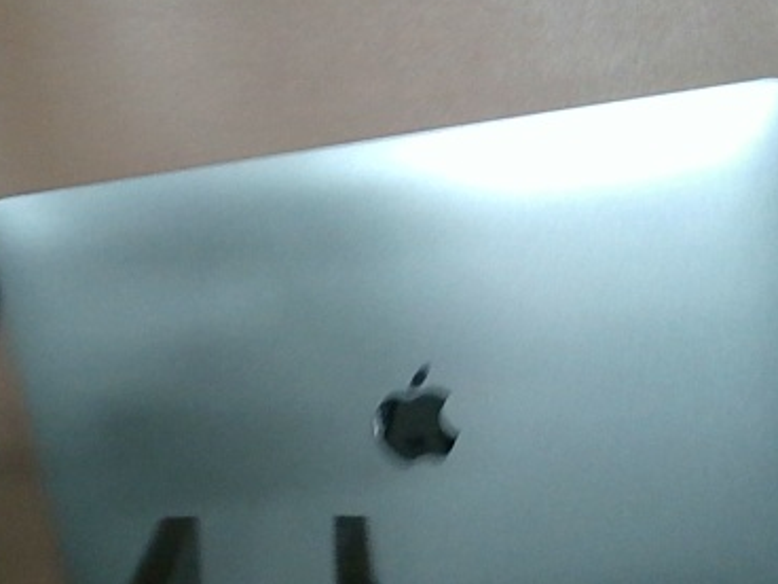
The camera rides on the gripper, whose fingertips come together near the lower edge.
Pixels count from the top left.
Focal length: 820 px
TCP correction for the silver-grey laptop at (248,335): 16 millimeters left and 18 millimeters up
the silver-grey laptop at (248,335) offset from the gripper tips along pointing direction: 151 millimeters
